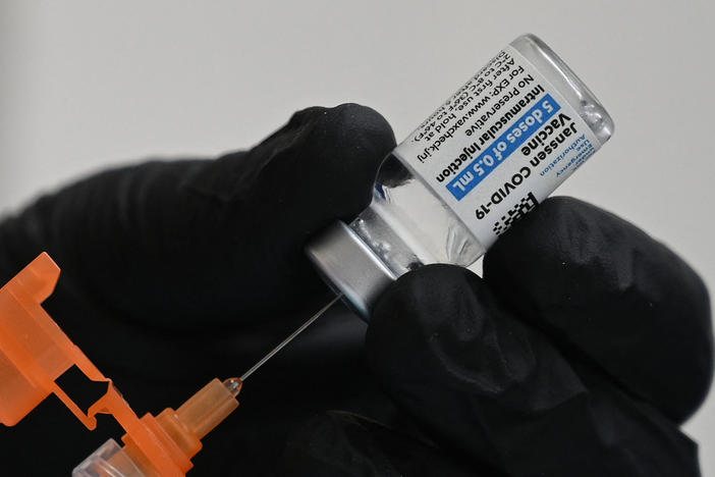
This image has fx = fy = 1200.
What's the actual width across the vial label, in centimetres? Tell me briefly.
Close to 1.8 cm.
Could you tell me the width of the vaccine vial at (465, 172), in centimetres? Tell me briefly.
roughly 1.5 cm
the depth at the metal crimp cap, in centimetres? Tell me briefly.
Maybe 14.2 cm.
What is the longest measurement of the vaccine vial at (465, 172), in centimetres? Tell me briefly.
It's 3.7 cm long.
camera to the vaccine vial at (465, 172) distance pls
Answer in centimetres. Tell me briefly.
Maybe 13.7 cm.
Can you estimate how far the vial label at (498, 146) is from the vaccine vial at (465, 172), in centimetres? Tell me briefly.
I get 0.5 cm.
